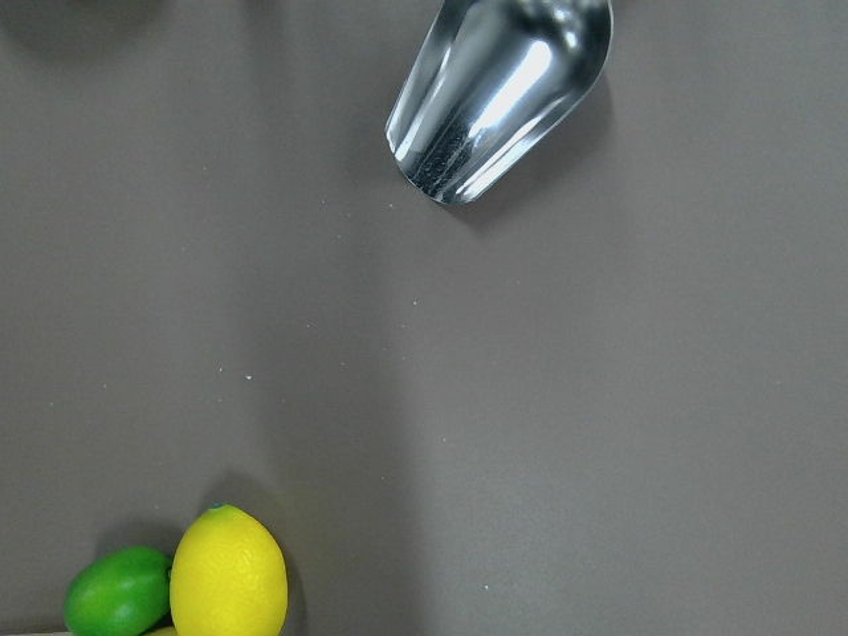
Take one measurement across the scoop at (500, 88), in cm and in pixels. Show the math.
Real size ≈ 9.3 cm
Edges: (420, 49), (563, 120)
Size in pixels = √((563 - 420)² + (120 - 49)²) = 160 px
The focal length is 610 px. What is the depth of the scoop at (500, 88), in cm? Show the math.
Depth = focal length × real size / size in pixels = 610 × 9.3 / 160 = 35.5 cm
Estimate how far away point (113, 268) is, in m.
0.411
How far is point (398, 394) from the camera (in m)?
0.390
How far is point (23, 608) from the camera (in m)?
0.420
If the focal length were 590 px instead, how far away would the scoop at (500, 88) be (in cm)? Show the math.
Depth = focal length × real size / size in pixels = 590 × 9.3 / 160 = 34.3 cm
